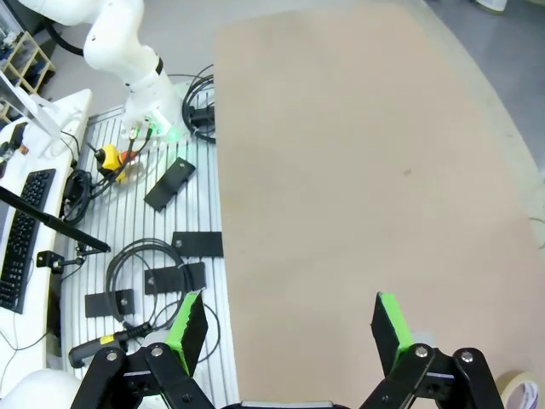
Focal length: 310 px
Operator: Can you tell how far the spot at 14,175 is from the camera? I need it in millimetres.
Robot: 813 millimetres.
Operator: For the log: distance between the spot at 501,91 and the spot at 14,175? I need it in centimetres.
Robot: 274.3 centimetres.
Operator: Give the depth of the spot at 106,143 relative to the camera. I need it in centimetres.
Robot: 85.6 centimetres.
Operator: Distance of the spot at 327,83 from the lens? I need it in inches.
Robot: 25.1 inches.
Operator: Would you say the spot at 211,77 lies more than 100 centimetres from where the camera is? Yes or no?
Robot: No.
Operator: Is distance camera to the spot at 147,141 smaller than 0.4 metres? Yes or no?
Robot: No.
